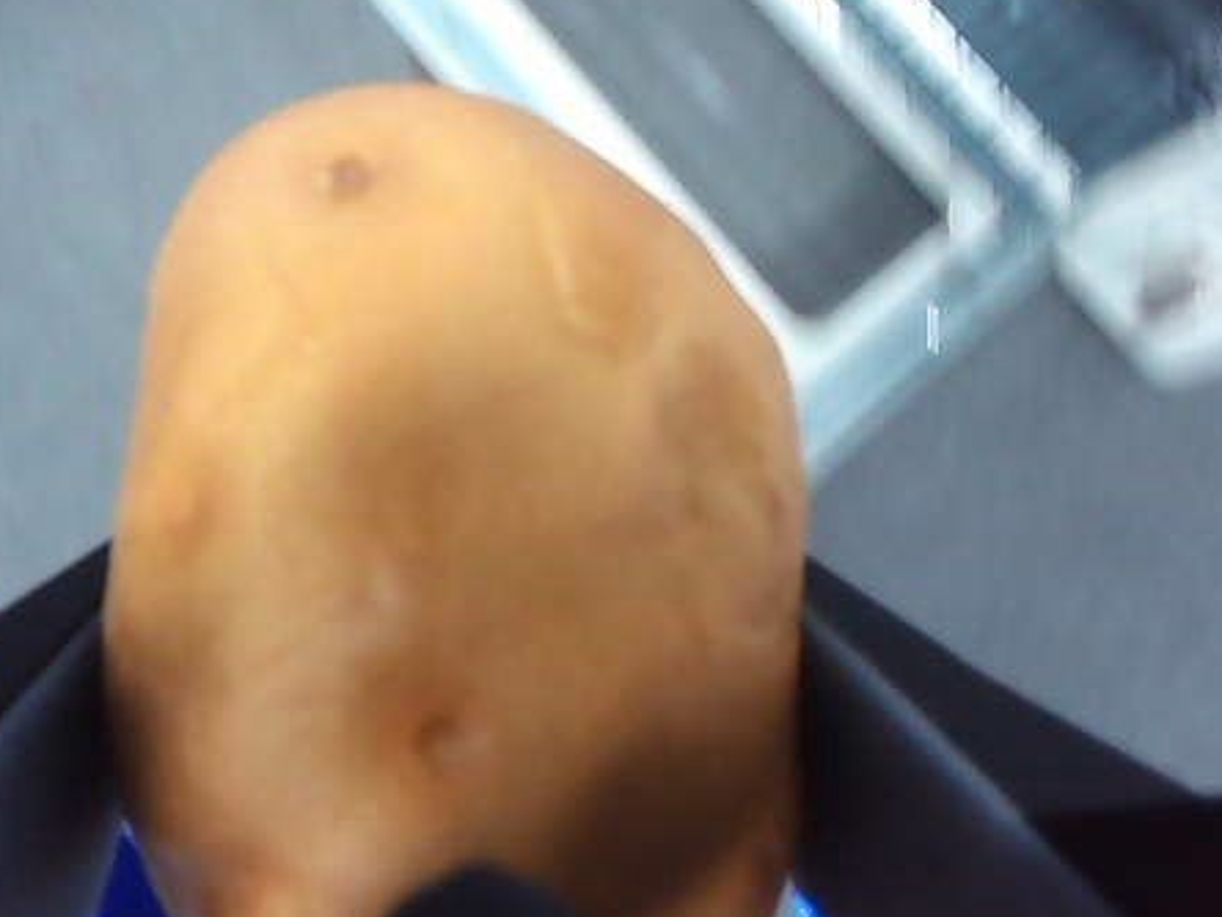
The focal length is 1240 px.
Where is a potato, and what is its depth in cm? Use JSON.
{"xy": [461, 535], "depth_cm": 8.2}
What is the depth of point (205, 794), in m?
0.082
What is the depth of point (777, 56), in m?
0.526
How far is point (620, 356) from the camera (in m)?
0.087
